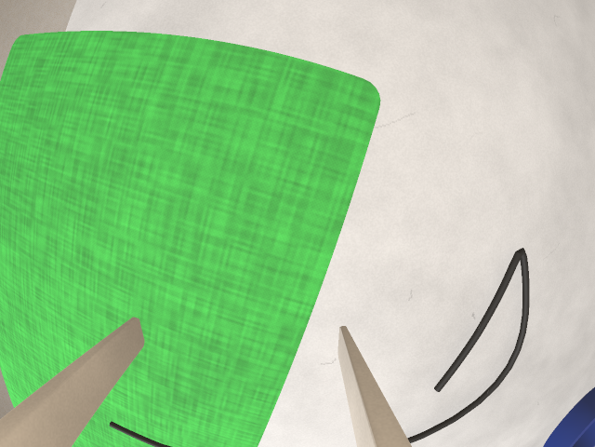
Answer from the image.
Input: quick q: point (x=107, y=209) under 7 inches from the cam? Return a boolean.
Output: True
Input: Say the depth of point (x=230, y=133). [inches] Roughly is fine.
Output: Close to 4 inches.
Input: how far away is point (x=50, y=230) from the camera in this shot
[inches] Roughly is fine.
Output: It's about 4 inches away.
Input: i need the depth for point (x=79, y=200)
[inches] Roughly is fine.
Output: Close to 4 inches.
